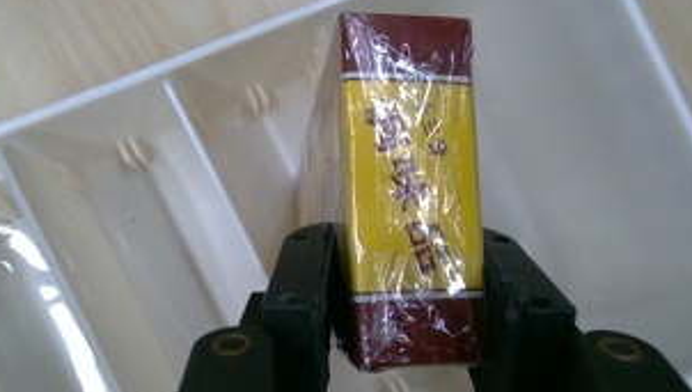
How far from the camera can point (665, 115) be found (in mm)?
140

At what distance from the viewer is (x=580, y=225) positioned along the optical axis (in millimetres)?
206

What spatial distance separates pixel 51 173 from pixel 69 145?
0.017m

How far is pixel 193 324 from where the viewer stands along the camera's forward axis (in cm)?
18.7

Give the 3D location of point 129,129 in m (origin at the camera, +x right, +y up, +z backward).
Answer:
(-0.076, 0.023, -0.176)

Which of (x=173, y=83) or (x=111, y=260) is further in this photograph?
(x=111, y=260)

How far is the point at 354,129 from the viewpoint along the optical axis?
3.26 inches

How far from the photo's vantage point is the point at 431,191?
0.271ft

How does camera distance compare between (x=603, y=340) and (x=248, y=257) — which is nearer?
(x=603, y=340)

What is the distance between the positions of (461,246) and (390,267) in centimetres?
1.2

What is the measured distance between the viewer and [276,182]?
0.199 meters

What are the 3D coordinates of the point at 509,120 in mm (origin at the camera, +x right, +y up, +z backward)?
(68, 31, -209)

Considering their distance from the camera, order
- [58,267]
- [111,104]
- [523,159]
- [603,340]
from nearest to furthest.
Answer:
[603,340]
[111,104]
[58,267]
[523,159]

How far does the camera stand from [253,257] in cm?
18.9

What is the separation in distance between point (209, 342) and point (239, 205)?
0.428 feet

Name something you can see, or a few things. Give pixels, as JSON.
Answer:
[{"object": "white plastic tray", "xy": [603, 182]}]

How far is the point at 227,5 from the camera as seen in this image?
0.210m
